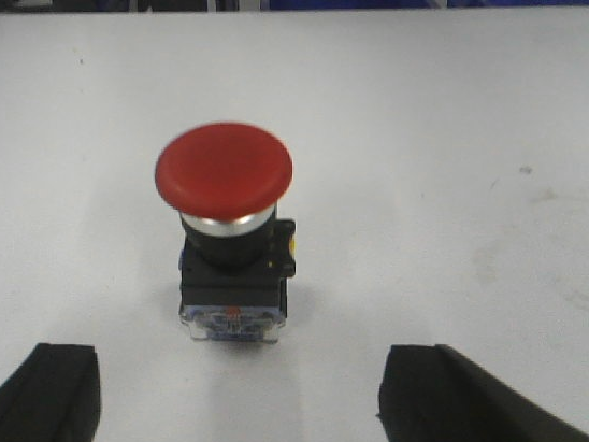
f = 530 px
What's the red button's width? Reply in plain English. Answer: It measures about 3.6 cm.
